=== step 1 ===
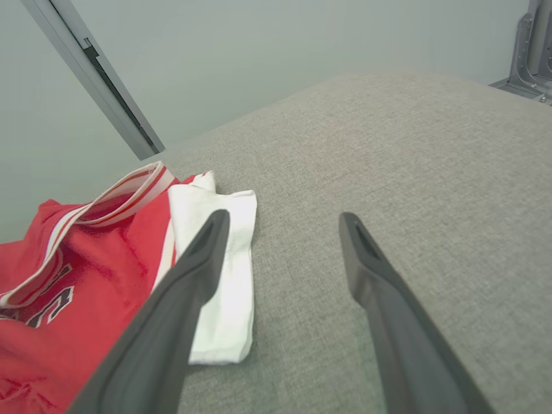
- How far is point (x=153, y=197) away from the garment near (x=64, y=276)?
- It comes to 0.09m.
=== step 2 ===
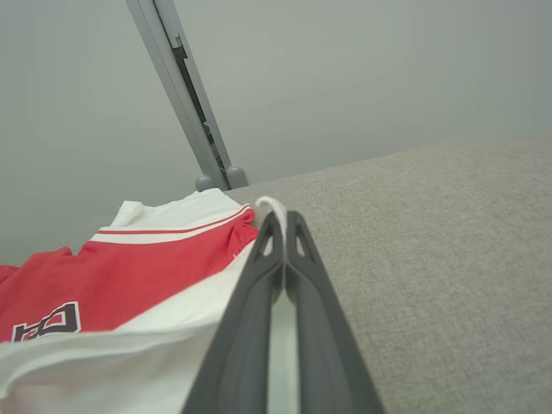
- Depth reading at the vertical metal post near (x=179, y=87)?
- I'd estimate 0.52m.
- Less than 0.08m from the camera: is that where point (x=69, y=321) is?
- no
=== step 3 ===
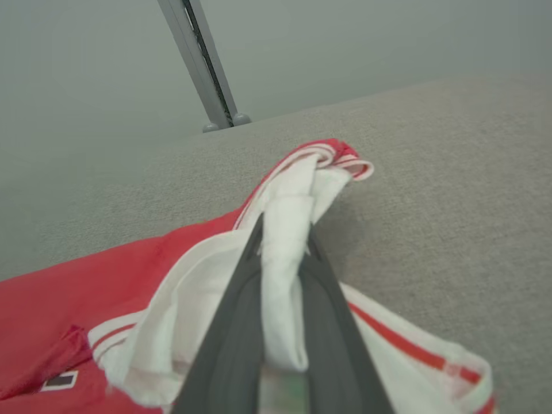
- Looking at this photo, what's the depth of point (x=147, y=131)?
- It's 0.64m away.
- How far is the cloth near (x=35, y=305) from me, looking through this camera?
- Its depth is about 0.18m.
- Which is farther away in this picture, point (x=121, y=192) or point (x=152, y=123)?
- Looks like point (x=152, y=123).
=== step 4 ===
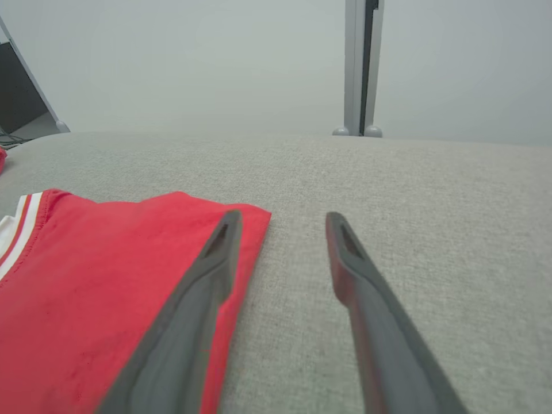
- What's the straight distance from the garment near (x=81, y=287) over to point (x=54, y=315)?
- Roughly 0.02m.
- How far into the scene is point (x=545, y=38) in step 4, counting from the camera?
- Depth: 0.42m.
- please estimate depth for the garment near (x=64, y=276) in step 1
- I'd estimate 0.21m.
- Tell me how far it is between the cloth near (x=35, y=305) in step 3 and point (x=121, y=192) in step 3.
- That's roughly 0.12m.
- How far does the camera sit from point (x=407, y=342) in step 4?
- Maybe 0.07m.
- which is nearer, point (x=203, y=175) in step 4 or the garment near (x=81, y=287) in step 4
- The garment near (x=81, y=287) in step 4 is the nearer one.
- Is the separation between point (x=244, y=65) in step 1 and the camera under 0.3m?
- no
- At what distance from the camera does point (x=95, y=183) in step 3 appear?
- Depth: 0.30m.
